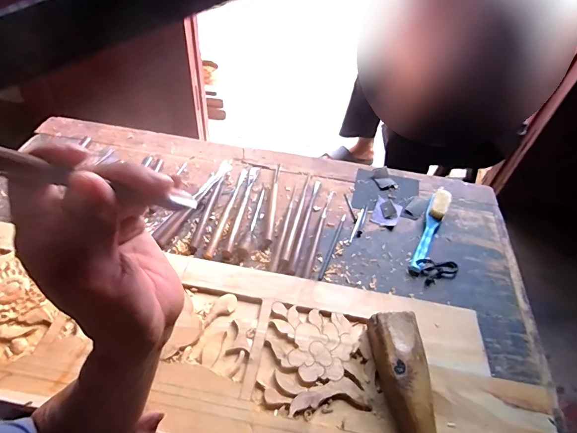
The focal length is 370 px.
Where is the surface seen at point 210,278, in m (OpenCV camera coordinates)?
(-0.127, 0.101, 0.598)

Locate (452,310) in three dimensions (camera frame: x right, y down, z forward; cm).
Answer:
(26.2, 15.0, 58.5)

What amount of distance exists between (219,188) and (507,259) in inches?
23.92

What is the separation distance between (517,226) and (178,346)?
1.256 metres

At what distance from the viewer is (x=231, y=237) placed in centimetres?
71.5

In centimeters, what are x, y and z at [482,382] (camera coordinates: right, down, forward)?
(27.4, 23.4, 51.8)

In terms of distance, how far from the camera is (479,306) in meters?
0.649

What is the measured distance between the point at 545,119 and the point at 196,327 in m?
1.316

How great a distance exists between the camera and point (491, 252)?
738mm

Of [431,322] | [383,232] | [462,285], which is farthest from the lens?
[383,232]

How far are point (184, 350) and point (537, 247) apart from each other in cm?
123.1

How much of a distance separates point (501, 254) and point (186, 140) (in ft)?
2.470

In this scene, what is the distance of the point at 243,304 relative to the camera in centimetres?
57.6

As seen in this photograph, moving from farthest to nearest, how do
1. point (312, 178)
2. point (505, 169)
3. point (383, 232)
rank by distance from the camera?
point (505, 169) → point (312, 178) → point (383, 232)

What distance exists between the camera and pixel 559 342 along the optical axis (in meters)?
1.100

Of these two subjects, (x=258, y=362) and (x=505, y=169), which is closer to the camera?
(x=258, y=362)

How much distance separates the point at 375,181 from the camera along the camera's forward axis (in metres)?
0.849

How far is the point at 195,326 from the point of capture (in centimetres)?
54.3

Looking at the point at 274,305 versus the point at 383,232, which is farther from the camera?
the point at 383,232

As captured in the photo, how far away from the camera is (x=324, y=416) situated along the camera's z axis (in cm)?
48.9

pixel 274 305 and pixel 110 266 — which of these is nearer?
pixel 110 266

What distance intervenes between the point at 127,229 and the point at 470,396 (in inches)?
19.82

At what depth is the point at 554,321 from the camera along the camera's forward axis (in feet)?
3.701
